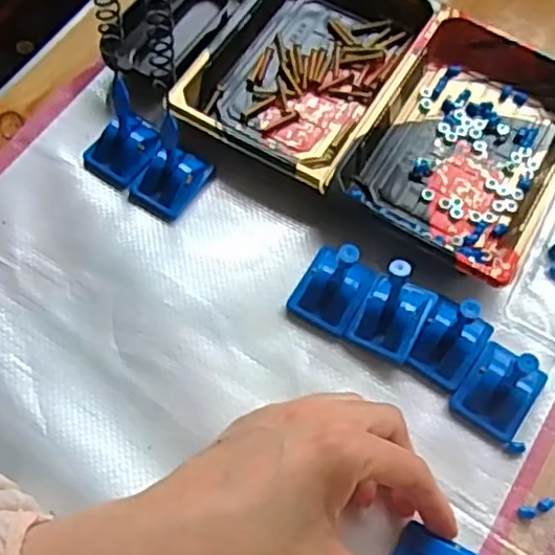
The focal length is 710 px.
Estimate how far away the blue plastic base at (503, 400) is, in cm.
35.5
